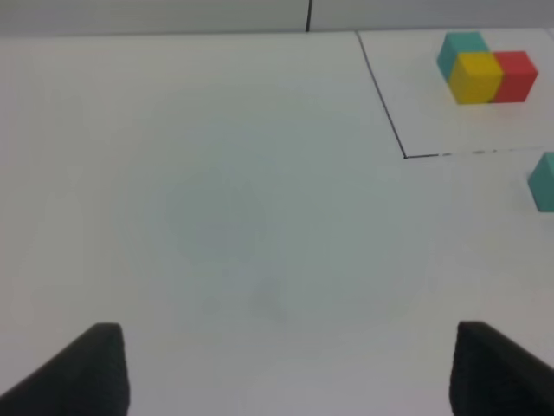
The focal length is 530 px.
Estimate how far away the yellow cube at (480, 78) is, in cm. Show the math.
Physical size ≈ 5.3 cm
Edges: (449, 78), (501, 78)
Size in pixels = 501 - 449 = 52 px
Depth = focal length * physical size / size in pixels = 530 * 5.3 / 52 = 54.0 cm
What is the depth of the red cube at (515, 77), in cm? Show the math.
Physical size ≈ 5.2 cm
Edges: (515, 102), (516, 51)
Size in pixels = sqrt((516 - 515)^2 + (102 - 51)^2) = 51 px
Depth = focal length * physical size / size in pixels = 530 * 5.2 / 51 = 54.0 cm
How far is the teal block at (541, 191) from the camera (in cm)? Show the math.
Physical size ≈ 4.6 cm
Edges: (541, 159), (541, 211)
Size in pixels = 211 - 159 = 52 px
Depth = focal length * physical size / size in pixels = 530 * 4.6 / 52 = 46.9 cm
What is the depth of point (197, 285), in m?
0.42
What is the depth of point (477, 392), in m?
0.11
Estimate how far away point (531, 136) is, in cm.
53.7
